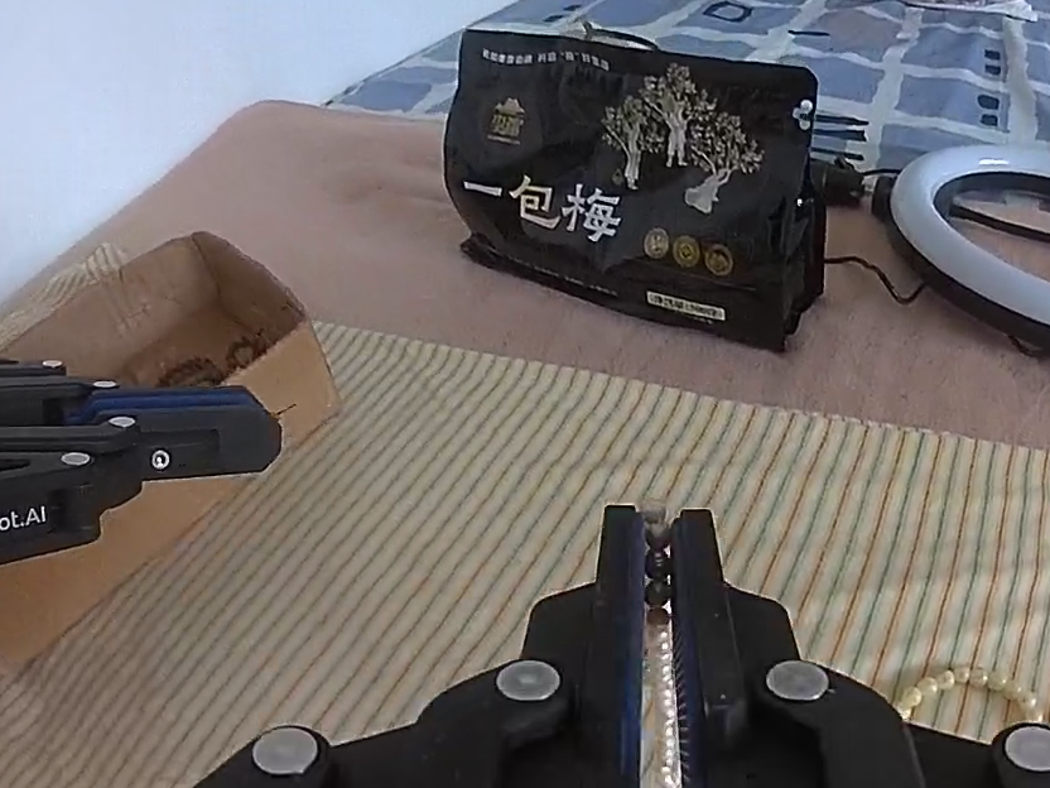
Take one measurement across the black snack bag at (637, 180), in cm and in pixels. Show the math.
True span ~ 15.1 cm
Edges: (620, 308), (655, 49)
Apparent span = sqrt((655 - 620)**2 + (308 - 49)**2) = 261 px
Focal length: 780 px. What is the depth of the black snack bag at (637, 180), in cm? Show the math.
Depth = focal length * true span / apparent span = 780 * 15.1 / 261 = 45.1 cm
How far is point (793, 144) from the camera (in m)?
0.38
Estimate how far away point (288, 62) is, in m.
0.78
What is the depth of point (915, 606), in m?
0.29
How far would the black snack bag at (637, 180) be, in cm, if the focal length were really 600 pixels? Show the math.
Depth = focal length * true span / apparent span = 600 * 15.1 / 261 = 34.7 cm
